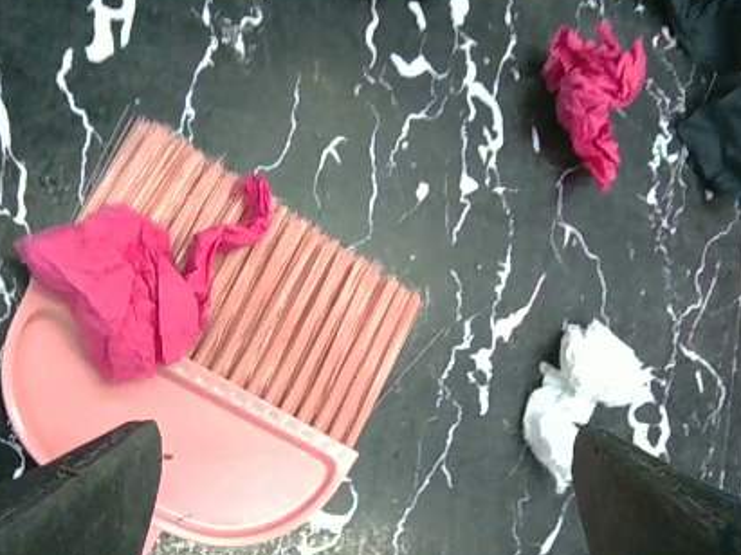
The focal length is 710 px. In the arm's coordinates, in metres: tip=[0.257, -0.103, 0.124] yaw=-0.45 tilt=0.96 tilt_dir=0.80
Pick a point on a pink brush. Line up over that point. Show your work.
Pink brush: pixel (289, 343)
Spot straight below the gripper: (246, 413)
Offset right in the picture ≈ 0.016 m
Offset up in the picture ≈ 0.024 m
Picture right, in the arm's axes = (cos(yaw), sin(yaw)) = (cos(-0.45), sin(-0.45)) = (0.900, -0.435)
Picture up, in the arm's axes = (-sin(yaw), cos(yaw)) = (0.435, 0.900)
Move = offset right * picture right + offset up * picture up = 0.016 * (0.900, -0.435) + 0.024 * (0.435, 0.900) = (0.025, 0.015) m
New position = tip + move = (0.257, -0.103) + (0.025, 0.015) = (0.282, -0.088) m
Length of the move = sqrt(0.025^2 + 0.015^2) = 0.029 m
Lined up before moving (within 0.02 m)? 0.029 >= 0.02, so no
